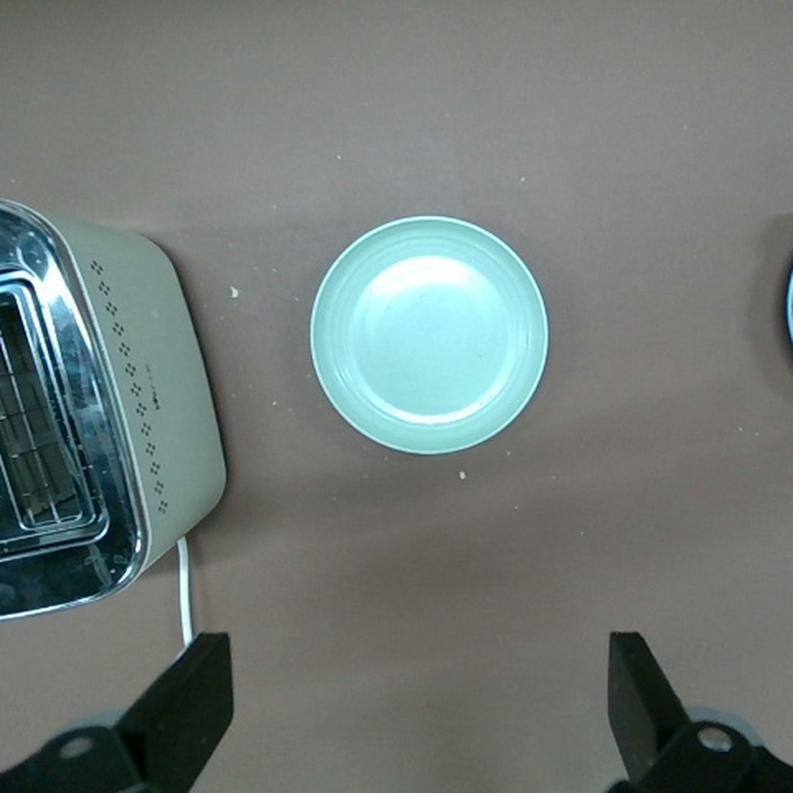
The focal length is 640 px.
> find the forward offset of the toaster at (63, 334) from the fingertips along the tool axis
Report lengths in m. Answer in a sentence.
Measured along the approach axis, the fingertips are short of the toaster at (63, 334) by 0.212 m.
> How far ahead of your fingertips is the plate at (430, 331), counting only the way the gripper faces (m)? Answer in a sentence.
The forward offset of the plate at (430, 331) from the gripper's fingertips along the tool axis is 0.399 m.
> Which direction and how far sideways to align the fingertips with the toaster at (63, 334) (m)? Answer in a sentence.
The side offset from the fingertips to the toaster at (63, 334) works out to 0.222 m left.
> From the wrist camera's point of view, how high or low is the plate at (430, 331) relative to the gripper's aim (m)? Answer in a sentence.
In the wrist view, the vertical jog that puts the tool tip in line with the plate at (430, 331) is 0.090 m up.
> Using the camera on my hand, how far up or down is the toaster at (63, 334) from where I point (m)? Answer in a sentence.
The TCP, moving up or down in the tool frame to center on the toaster at (63, 334), needs to go 0.084 m up.
